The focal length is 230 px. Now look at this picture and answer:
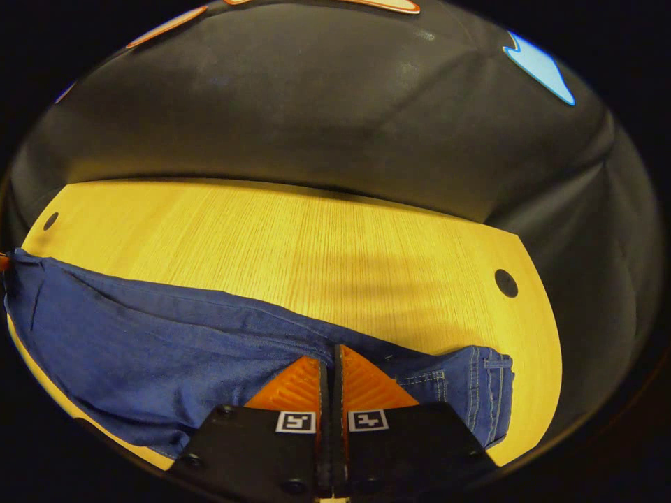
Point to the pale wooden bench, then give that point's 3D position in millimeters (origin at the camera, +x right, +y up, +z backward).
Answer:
[302, 237], at (-38, 18, -255)

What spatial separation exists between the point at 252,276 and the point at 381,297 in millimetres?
133

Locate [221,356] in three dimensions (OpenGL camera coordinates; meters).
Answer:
(-0.087, -0.091, -0.139)

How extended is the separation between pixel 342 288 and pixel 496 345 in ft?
0.737

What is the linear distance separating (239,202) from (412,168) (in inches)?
9.01

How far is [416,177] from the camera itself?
0.919ft

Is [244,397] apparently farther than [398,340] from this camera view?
No

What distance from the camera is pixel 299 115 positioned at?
0.193 meters

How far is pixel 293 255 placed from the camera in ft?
0.785

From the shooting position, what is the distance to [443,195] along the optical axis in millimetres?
311

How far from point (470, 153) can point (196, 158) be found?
0.358 meters

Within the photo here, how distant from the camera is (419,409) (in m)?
0.063

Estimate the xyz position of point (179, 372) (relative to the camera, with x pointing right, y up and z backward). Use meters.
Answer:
(-0.121, -0.105, -0.119)

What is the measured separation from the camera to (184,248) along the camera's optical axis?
20.9 centimetres

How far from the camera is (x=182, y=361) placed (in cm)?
12.7

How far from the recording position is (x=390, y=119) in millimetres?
193

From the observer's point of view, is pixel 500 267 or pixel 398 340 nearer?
pixel 398 340

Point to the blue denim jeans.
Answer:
[161,349]

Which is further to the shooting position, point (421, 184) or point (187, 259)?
point (421, 184)
